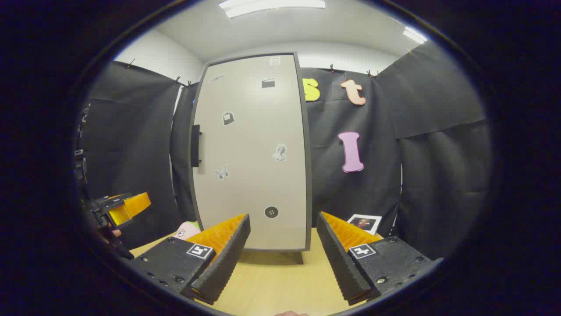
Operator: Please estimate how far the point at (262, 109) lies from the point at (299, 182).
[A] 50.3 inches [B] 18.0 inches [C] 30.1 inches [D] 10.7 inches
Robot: D
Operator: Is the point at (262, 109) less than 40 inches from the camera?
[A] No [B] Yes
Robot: B
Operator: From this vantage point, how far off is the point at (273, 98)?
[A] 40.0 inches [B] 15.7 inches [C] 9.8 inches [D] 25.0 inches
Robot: B
